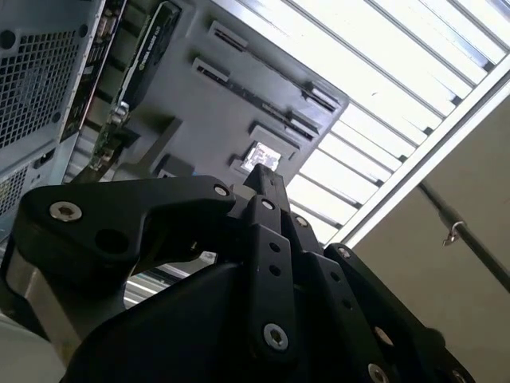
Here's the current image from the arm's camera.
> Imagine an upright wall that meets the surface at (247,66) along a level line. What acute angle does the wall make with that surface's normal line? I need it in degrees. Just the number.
0
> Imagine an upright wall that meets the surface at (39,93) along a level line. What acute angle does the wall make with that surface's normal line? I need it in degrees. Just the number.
90
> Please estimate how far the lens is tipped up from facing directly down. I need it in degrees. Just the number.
31
